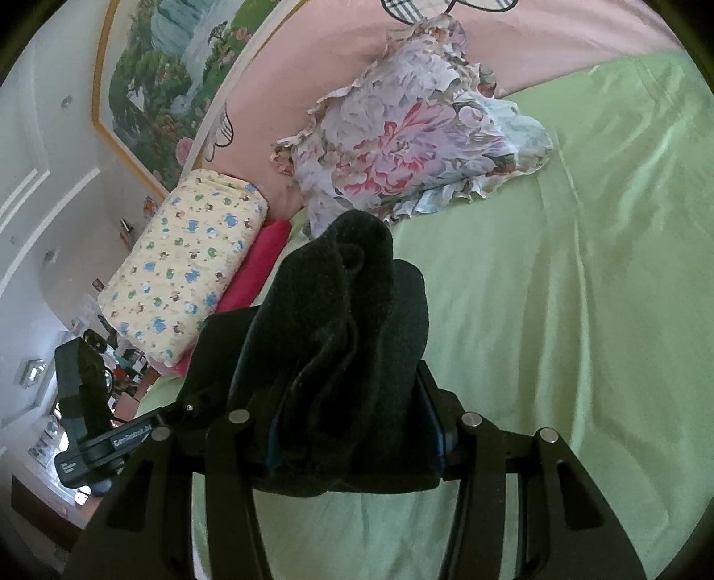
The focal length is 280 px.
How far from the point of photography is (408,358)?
0.110 meters

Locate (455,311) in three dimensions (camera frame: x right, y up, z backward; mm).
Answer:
(84, -13, -218)

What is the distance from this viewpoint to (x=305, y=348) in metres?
0.107

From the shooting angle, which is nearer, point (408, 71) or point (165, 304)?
point (408, 71)

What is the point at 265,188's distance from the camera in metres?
0.637

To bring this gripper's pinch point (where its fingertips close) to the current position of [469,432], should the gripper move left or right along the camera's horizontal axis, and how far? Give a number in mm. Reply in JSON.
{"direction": "right", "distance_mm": 34}

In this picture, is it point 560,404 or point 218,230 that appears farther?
point 218,230

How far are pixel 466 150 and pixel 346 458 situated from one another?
32.6cm

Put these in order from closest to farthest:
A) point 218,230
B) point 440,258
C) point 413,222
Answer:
point 440,258 → point 413,222 → point 218,230

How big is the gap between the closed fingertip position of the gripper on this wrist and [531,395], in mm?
106

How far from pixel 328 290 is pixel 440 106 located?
0.305 metres

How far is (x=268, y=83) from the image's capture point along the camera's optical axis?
401mm

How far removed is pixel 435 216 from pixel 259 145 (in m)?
0.447

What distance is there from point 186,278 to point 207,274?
5.4 centimetres

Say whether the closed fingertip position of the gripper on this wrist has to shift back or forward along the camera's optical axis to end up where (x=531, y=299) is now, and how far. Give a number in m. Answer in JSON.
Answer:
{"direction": "forward", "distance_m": 0.041}

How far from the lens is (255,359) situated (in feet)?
0.366

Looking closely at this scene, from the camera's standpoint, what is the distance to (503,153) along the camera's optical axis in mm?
259

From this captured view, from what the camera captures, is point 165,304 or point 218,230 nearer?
point 165,304

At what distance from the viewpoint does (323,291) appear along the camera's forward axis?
0.107 m

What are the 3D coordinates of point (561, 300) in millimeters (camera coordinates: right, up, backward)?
(140, -3, -148)

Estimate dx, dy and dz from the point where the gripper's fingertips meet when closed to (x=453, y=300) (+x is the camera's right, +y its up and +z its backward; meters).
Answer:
(0.084, 0.032, -0.097)

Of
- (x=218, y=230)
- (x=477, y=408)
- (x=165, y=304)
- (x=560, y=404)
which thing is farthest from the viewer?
(x=218, y=230)

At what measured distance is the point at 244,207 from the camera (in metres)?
0.639

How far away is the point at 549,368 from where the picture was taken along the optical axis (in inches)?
5.11

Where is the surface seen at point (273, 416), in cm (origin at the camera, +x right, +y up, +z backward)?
(-2.7, -4.0, -8.1)

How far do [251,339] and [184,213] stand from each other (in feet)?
2.191

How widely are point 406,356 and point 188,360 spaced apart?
0.589 meters
